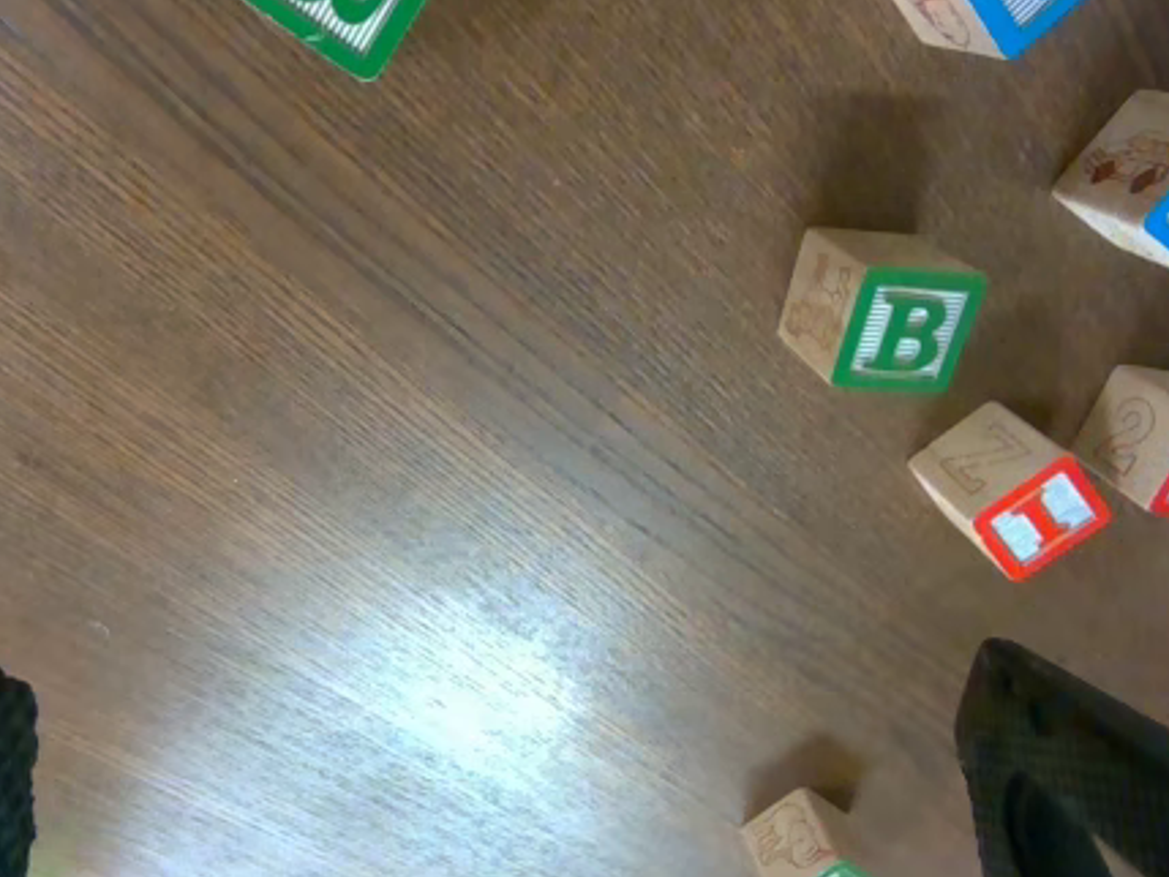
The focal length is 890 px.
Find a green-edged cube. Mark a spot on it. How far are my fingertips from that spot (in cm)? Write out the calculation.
Where the fingertips would meet: pixel (460, 712), depth: about 9.5 cm
Green-edged cube: pixel (884, 300), depth: about 19.6 cm
Forward = object depth - fingertip depth = 19.6 - 9.5 = 10.1 cm
Right of the fingertips: about 9.3 cm
Down from the fingertips: about -5.6 cm
Straight-line distance = sqrt(forward^2 + right^2 + down^2) = sqrt(10.1^2 + 9.3^2 + (-5.6)^2) = 14.8 cm
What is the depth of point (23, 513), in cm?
23.6
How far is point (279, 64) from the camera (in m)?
0.190
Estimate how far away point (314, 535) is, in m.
0.247
